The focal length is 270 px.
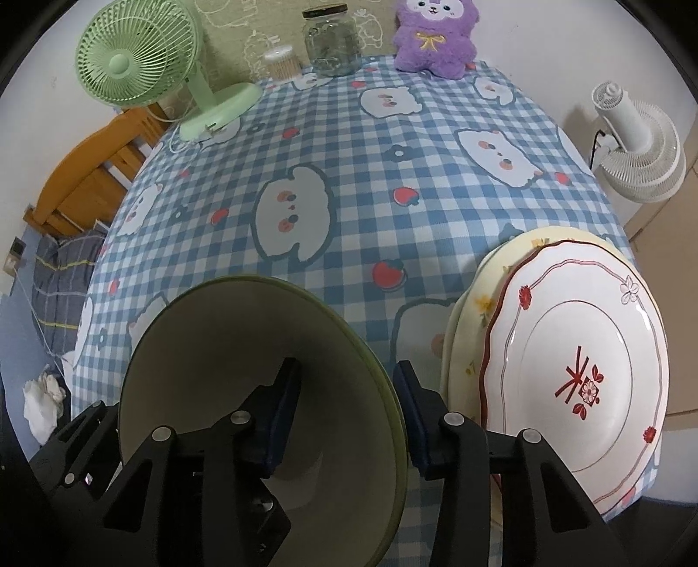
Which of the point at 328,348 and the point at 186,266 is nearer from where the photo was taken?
the point at 328,348

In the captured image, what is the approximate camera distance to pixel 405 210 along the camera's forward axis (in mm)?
213

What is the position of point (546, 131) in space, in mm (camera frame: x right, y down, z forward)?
(265, -224, 230)

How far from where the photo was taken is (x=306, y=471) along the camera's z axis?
0.380ft

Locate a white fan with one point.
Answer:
(637,144)

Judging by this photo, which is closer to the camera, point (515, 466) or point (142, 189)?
point (515, 466)

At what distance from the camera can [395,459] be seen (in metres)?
0.07

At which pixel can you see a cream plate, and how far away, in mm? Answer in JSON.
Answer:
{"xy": [471, 305], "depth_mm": 133}

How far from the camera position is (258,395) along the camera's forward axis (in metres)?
0.09

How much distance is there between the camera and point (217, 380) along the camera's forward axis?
12.2cm

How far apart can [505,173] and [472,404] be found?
22.6 centimetres

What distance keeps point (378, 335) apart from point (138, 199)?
1.371ft

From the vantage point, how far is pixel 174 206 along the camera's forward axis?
0.904ft

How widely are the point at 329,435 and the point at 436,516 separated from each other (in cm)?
10.5

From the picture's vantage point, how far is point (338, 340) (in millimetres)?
85

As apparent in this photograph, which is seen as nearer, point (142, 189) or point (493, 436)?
point (493, 436)

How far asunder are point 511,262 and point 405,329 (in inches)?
3.24

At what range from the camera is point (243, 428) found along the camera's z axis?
0.228 feet

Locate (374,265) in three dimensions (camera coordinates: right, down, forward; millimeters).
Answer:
(20, -25, 199)
